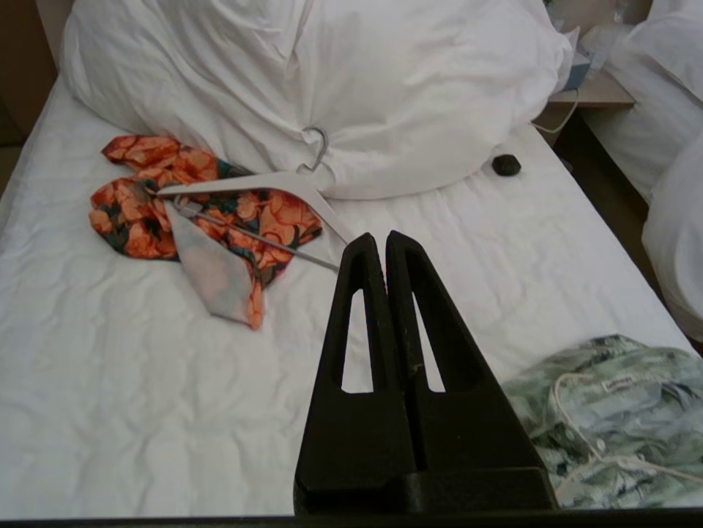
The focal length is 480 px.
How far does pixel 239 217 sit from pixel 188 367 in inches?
11.46

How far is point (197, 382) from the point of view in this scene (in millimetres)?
661

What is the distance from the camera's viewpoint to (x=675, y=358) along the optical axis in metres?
0.707

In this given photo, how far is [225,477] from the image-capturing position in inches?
22.72

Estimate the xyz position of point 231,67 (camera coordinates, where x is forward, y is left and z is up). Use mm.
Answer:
(843, 215, 351)

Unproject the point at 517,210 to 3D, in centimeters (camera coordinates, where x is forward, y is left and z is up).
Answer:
(98.2, -33.9, 11.0)

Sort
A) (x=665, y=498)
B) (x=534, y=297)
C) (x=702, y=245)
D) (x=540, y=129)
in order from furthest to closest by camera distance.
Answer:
(x=540, y=129) > (x=702, y=245) > (x=534, y=297) > (x=665, y=498)

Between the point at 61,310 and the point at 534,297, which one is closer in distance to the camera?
the point at 61,310

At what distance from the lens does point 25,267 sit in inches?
29.61

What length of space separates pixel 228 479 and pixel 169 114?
0.676m

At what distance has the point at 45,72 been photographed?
5.310 ft

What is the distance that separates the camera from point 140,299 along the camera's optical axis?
74.2cm

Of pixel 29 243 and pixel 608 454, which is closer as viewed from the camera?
pixel 608 454

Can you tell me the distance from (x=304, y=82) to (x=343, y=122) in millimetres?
95

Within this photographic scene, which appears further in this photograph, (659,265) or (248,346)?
(659,265)

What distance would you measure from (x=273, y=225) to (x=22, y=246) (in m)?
0.424

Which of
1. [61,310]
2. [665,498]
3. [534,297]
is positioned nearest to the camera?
[665,498]

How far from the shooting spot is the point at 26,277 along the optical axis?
29.09 inches

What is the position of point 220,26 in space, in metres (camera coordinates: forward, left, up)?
(0.809, 0.225, 0.408)

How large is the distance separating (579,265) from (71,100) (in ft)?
3.708

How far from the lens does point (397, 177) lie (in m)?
0.913

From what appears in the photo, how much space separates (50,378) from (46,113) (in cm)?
67.5

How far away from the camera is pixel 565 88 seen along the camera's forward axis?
152.2 centimetres
